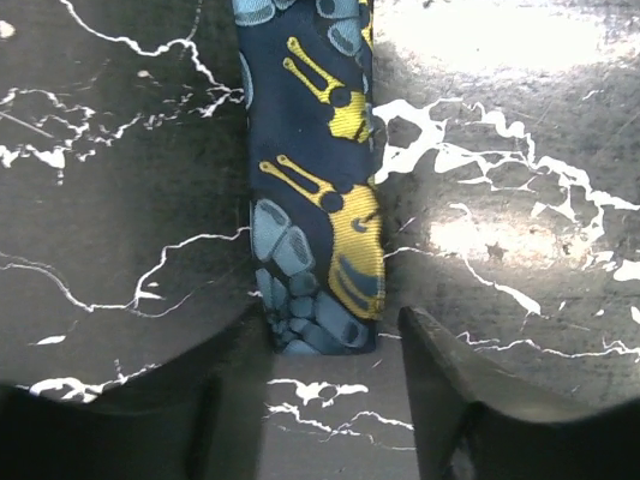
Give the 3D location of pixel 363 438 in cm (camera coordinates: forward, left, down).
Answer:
(18.0, -1.7, 7.8)

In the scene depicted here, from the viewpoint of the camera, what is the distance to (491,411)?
0.210ft

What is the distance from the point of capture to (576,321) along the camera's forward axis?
0.159m

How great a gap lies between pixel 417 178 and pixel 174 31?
3.26 inches

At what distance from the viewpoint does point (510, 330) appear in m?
0.161

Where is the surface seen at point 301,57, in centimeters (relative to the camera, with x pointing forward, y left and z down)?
(12.0, 0.4, -4.6)

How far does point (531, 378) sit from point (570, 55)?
11.1 cm

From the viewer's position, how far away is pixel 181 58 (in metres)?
0.139

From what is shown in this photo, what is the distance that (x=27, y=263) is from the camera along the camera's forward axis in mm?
164

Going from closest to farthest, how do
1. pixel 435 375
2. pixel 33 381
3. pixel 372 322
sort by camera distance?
pixel 435 375, pixel 372 322, pixel 33 381

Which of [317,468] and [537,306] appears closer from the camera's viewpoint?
[537,306]

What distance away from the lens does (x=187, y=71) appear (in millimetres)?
140

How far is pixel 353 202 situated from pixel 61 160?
0.096 meters

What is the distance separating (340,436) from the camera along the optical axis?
18.0 cm

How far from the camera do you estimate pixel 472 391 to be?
0.077m

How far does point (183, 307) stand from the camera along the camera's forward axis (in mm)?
166

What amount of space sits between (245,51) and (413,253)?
0.080 metres

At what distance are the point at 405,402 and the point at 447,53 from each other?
122mm

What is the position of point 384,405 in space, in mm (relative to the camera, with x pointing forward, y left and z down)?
(174, -25, 63)

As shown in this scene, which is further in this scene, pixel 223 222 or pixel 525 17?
pixel 223 222

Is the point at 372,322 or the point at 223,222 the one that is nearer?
the point at 372,322

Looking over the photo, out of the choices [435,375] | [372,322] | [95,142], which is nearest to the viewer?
[435,375]

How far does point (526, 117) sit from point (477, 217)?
1.33 inches
